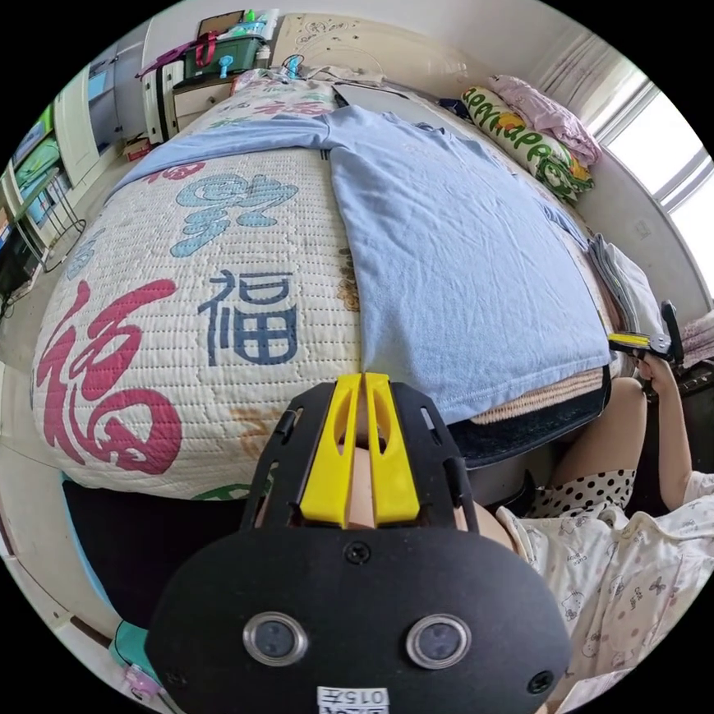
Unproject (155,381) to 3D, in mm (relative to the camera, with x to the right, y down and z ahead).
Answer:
(-172, 18, 153)

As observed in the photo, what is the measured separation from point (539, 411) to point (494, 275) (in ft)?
0.664

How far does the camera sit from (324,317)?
0.212 metres

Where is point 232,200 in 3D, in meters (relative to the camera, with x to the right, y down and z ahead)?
(-0.175, -0.222, 0.256)

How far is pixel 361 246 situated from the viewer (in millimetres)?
247

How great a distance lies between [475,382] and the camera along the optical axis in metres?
0.221

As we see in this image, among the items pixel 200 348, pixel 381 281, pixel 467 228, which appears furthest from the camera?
pixel 467 228

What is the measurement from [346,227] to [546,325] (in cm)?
32.5

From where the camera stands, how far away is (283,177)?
0.293m

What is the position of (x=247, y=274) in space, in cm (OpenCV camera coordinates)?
(-11.0, -8.5, 21.3)

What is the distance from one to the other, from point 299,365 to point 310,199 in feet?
0.806

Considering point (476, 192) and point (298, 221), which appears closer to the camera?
point (298, 221)

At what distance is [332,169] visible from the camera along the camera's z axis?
1.020 ft

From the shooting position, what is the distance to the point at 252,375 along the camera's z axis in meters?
0.185

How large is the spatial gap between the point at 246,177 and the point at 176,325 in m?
0.278

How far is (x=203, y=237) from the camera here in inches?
8.52

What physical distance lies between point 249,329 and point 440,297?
199mm

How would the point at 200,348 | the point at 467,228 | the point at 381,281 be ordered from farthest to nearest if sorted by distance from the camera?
1. the point at 467,228
2. the point at 381,281
3. the point at 200,348

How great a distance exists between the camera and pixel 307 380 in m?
0.196

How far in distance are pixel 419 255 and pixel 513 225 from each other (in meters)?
0.320

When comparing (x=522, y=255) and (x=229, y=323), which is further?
(x=522, y=255)

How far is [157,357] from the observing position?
15.7 cm
